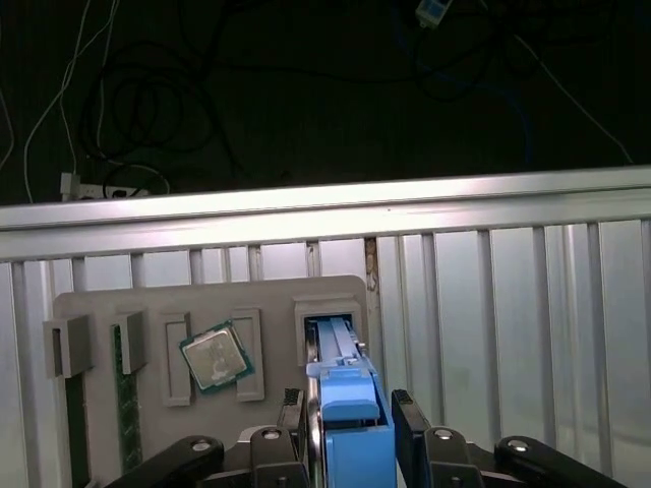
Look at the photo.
Operator: If the image is given a quarter turn clockwise, would the disk end up above or below the processor chip near column 216, row 358?
Robot: Below
Operator: Seen from the camera, does reaching the processor chip near column 216, row 358 from its left put the hand between the disk and the processor chip near column 216, row 358?
Robot: No
Operator: Would the processor chip near column 216, row 358 take up more of the picture if it were relocated to the disk's position?
Robot: Yes
